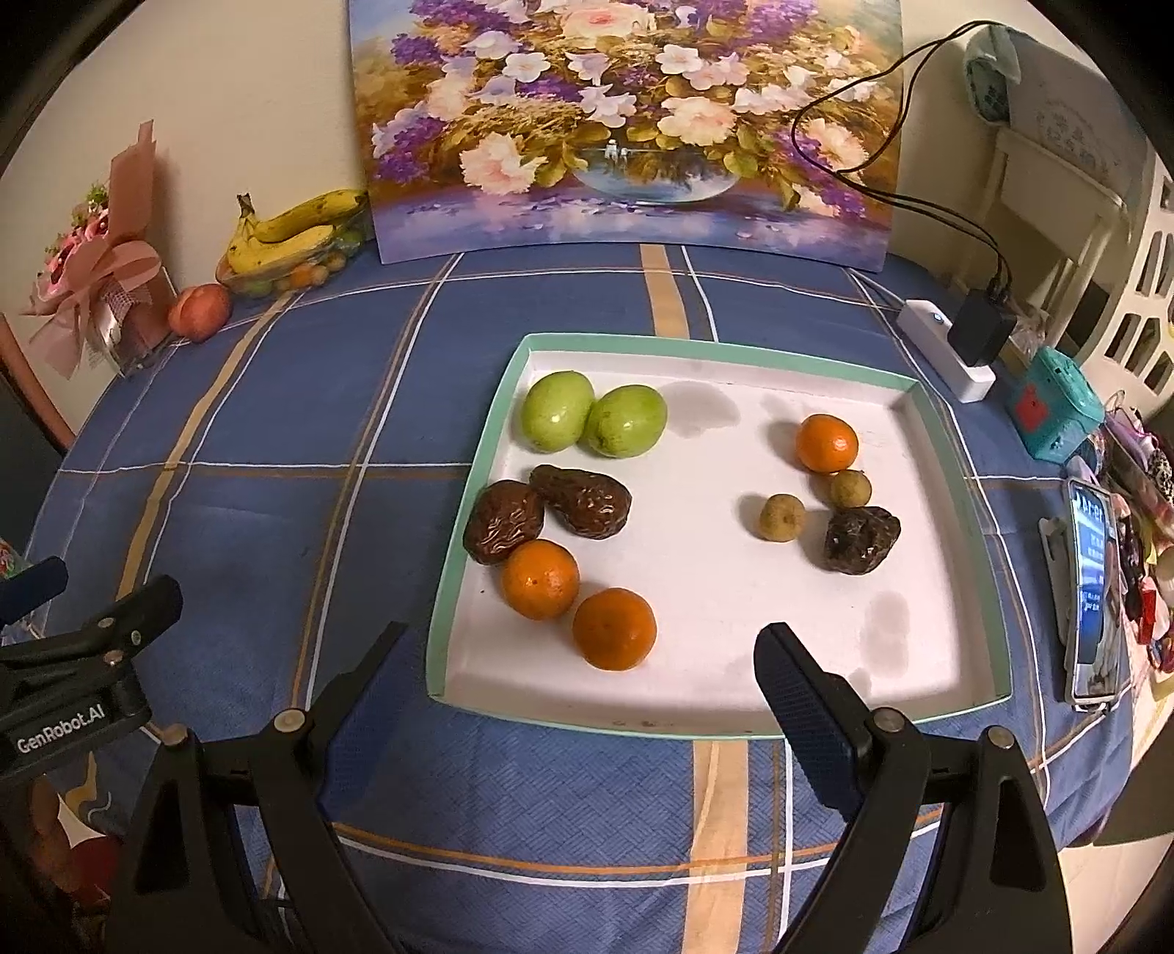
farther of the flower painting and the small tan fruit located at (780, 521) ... The flower painting.
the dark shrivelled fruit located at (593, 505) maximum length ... 45 mm.
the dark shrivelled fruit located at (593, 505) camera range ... 210 mm.
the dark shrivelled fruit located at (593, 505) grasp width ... 30 mm.
